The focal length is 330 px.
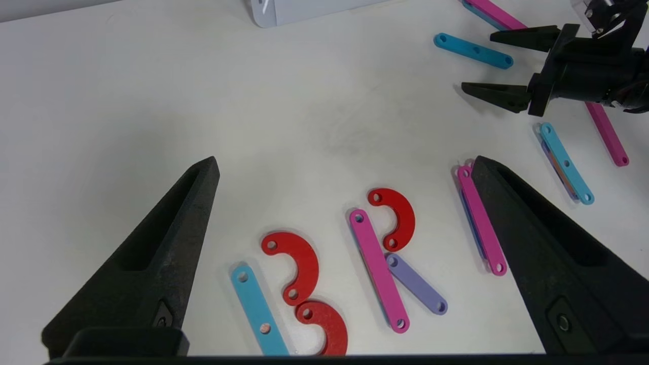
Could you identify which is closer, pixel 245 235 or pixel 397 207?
pixel 245 235

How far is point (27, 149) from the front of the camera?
28.6cm

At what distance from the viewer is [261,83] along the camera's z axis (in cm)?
35.3

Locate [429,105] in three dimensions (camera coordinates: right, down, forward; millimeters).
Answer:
(132, -91, 399)

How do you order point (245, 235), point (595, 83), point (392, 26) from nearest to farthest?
point (245, 235), point (595, 83), point (392, 26)

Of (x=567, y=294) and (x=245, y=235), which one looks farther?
(x=245, y=235)

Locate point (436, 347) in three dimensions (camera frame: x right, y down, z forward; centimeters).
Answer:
(12.0, 17.5, 34.0)

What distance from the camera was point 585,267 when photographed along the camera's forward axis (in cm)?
7.6

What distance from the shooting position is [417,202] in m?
0.368

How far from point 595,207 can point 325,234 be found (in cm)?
37.5

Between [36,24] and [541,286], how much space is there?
43.8cm

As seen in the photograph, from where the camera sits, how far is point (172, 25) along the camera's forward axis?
34.3 cm

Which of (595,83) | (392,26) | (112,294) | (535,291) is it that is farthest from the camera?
(392,26)

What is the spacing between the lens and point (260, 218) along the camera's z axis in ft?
1.056

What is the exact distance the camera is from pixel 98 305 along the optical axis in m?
0.067

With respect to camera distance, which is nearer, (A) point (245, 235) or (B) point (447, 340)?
(A) point (245, 235)

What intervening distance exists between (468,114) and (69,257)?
1.473 feet

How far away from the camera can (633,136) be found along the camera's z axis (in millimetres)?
475

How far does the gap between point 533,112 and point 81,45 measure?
1.567 feet

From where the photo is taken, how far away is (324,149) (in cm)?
35.3

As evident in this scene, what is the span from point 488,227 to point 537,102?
0.486 feet

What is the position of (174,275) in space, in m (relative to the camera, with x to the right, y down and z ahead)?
(-0.038, 0.025, 0.084)

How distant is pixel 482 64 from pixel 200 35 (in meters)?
0.356
